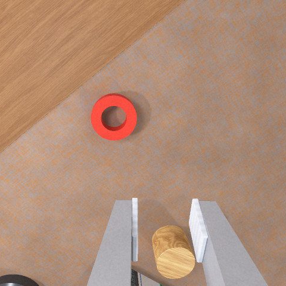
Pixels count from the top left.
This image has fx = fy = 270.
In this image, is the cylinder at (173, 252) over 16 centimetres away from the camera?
Yes.
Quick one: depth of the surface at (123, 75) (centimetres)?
Depth: 33.6 centimetres.
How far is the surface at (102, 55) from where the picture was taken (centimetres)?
Estimated at 106.3 centimetres.
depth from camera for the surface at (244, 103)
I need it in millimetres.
Close to 364 millimetres.
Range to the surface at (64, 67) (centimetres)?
Somewhere near 106.1 centimetres.
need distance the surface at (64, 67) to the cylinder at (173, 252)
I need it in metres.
Best guess: 0.900 metres.
